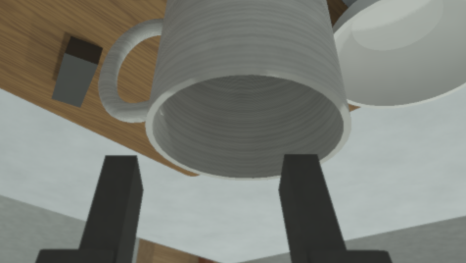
Q1. aim check on the mug, tolerance 3.7 centimetres
Answer in JSON.
A1. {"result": false}

Q2. aim check on the block near (76, 72), tolerance 4 centimetres
Answer in JSON.
A2. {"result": false}

Q3. The bowl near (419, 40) sideways from the fingers: how far? Report lengths in centimetres. Answer in JSON. Count right as positive.
A3. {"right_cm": 14.0}

